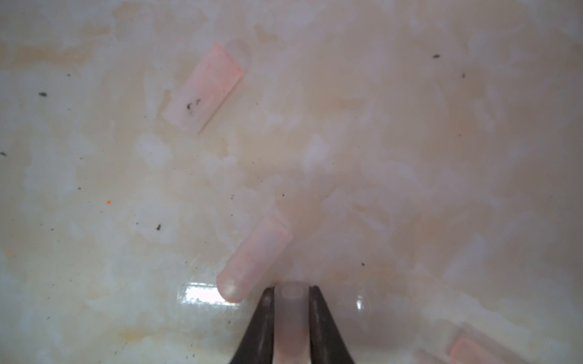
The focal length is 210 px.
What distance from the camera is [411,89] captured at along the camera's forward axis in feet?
0.303

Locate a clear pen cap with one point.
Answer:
(289, 318)

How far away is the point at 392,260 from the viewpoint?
0.096 meters

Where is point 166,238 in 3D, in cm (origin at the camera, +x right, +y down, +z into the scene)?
(-6.0, 2.5, 9.8)

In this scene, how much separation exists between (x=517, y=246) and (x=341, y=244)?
0.079 metres

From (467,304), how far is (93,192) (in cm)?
18.4

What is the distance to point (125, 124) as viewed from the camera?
0.318ft

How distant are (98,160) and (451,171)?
165mm

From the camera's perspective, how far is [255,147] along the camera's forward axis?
96 millimetres

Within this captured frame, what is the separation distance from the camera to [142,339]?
10.1 centimetres

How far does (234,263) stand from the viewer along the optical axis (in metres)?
0.098

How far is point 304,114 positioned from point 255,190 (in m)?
0.040

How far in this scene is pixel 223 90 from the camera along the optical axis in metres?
0.095

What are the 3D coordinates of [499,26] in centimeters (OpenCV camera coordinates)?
(9.1, -6.4, 9.0)

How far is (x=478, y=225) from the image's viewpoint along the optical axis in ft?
0.308
